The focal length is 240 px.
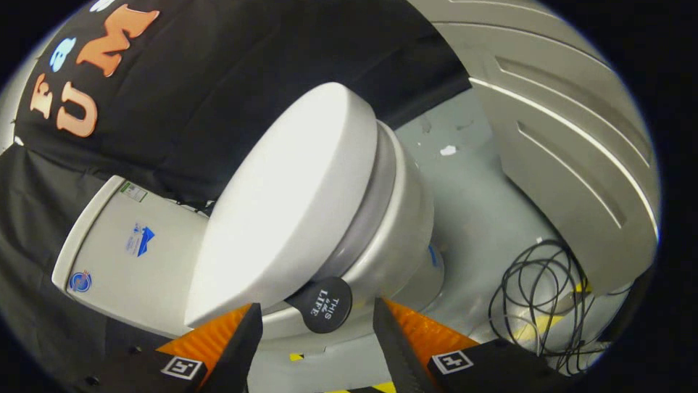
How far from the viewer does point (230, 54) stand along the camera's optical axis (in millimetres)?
574

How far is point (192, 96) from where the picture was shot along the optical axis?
642 mm

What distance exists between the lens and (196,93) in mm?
642

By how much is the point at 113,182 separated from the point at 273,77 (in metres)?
0.60

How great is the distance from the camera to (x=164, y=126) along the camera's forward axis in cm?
68.9

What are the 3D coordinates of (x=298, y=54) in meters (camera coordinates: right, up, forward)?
(-0.136, 0.521, 0.614)

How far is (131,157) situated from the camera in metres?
0.73

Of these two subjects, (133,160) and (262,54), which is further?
(133,160)

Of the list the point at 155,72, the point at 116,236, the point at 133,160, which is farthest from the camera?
the point at 133,160

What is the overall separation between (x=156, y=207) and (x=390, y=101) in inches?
30.33

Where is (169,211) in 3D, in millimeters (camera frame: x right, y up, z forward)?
(-431, -32, 457)

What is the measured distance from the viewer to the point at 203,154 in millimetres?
831

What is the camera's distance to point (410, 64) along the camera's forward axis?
24.53 inches

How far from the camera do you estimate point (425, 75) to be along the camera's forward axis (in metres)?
0.65

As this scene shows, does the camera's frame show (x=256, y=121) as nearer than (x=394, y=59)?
No

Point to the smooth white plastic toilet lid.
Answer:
(288,199)

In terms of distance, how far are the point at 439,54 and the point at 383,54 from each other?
0.597 ft

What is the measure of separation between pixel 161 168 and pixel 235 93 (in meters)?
0.54
